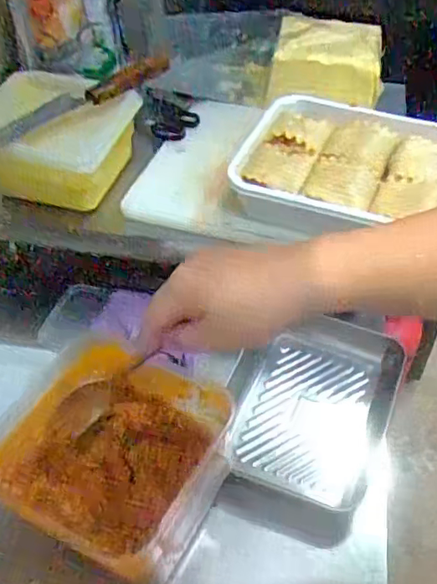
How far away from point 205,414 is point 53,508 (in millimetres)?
158

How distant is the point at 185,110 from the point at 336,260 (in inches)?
20.67

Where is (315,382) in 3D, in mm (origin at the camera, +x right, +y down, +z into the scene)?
(122, 115, 704)

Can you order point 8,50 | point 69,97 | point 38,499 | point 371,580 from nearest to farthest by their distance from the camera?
1. point 38,499
2. point 371,580
3. point 69,97
4. point 8,50

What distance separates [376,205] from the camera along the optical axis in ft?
2.10

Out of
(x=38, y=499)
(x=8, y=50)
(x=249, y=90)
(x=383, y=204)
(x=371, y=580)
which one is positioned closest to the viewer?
(x=38, y=499)

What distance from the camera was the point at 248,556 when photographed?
560mm

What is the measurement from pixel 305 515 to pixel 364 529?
0.213 feet

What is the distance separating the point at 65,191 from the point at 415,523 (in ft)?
3.50

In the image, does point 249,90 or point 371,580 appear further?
point 249,90

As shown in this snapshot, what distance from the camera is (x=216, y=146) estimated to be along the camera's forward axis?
81.5 cm

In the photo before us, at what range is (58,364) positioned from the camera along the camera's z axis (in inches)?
27.90

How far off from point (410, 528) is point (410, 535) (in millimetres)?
17

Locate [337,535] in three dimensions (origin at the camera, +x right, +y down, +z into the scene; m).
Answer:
(0.127, 0.259, 0.577)

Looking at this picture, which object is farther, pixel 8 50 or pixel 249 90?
pixel 249 90

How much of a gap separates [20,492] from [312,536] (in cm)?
29.7

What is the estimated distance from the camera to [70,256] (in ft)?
2.42

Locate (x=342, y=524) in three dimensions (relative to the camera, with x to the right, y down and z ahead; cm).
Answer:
(13.3, 24.9, 58.4)

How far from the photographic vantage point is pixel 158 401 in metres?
0.54

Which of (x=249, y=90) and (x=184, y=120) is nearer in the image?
(x=184, y=120)

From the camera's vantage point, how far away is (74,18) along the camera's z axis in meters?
0.83

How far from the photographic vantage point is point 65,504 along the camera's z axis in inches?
19.76

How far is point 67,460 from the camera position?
1.665 ft
